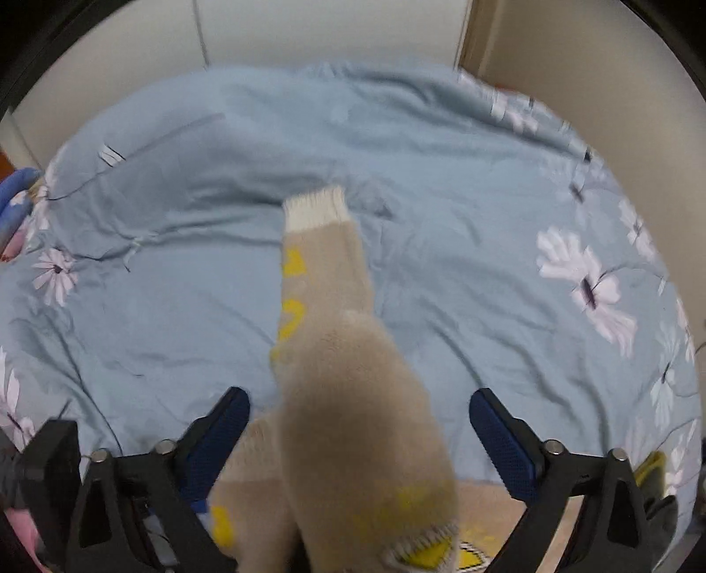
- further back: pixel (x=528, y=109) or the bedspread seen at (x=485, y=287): pixel (x=528, y=109)
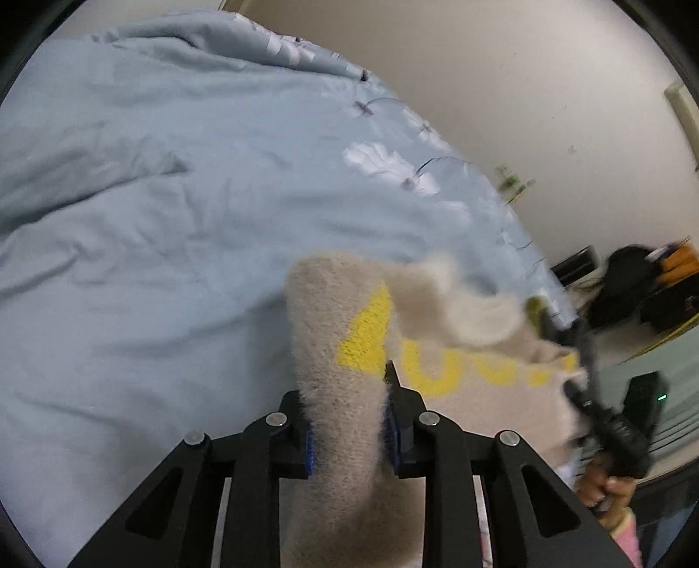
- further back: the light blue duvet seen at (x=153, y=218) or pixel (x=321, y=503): light blue duvet seen at (x=153, y=218)
